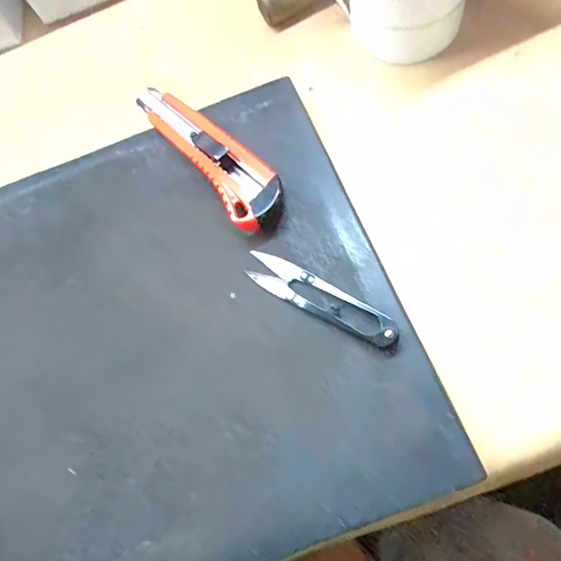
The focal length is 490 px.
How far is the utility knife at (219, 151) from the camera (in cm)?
32.6
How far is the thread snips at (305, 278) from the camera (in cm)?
27.7
